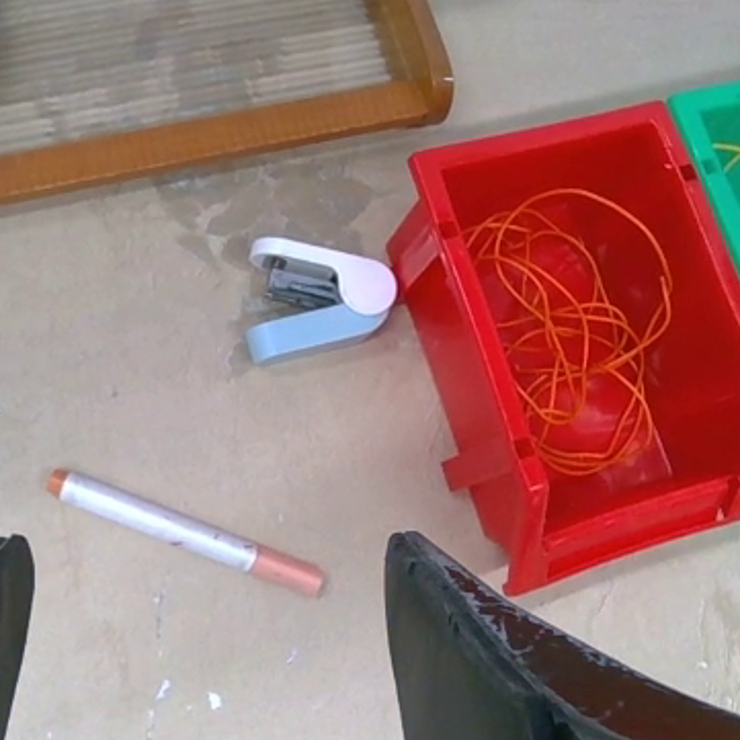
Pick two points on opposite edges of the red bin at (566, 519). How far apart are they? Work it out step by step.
True size ≈ 18.1 cm
Edges: (516, 133), (654, 543)
Size in pixels = sqrt((654 - 516)^2 + (543 - 133)^2) = 433 px
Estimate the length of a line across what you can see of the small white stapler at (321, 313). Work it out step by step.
True size ≈ 4.5 cm
Edges: (320, 350), (324, 250)
Size in pixels = sqrt((324 - 320)^2 + (350 - 250)^2) = 100 px
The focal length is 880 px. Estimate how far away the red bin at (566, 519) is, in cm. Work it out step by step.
Depth = focal length * true size / size in pixels = 880 * 18.1 / 433 = 36.8 cm
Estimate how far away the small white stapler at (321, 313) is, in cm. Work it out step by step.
Depth = focal length * true size / size in pixels = 880 * 4.5 / 100 = 39.6 cm
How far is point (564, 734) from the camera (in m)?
0.07
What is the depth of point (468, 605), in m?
0.11
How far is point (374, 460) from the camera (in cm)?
40.0
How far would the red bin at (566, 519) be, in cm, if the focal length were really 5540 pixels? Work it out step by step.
Depth = focal length * true size / size in pixels = 5540 * 18.1 / 433 = 231.6 cm
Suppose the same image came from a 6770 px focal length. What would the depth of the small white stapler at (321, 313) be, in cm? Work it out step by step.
Depth = focal length * true size / size in pixels = 6770 * 4.5 / 100 = 304.6 cm
